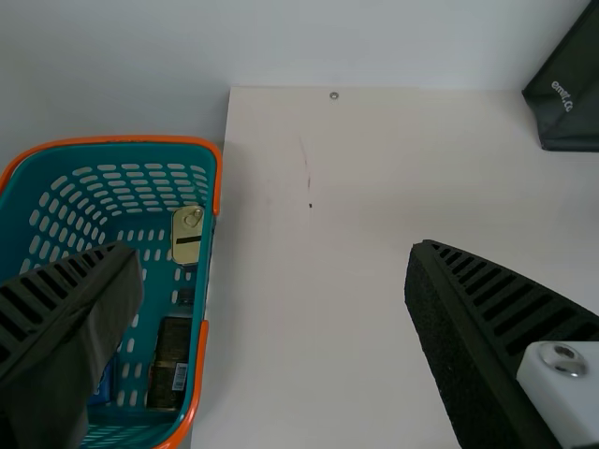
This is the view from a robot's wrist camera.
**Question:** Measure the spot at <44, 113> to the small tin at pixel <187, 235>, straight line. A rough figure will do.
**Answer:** 35 cm

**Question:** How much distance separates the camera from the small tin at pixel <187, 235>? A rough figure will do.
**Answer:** 58 cm

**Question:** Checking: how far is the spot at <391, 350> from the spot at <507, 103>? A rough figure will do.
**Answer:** 44 cm

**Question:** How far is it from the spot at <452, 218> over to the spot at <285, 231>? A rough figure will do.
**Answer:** 23 cm

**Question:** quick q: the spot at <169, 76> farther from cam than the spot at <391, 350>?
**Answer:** Yes

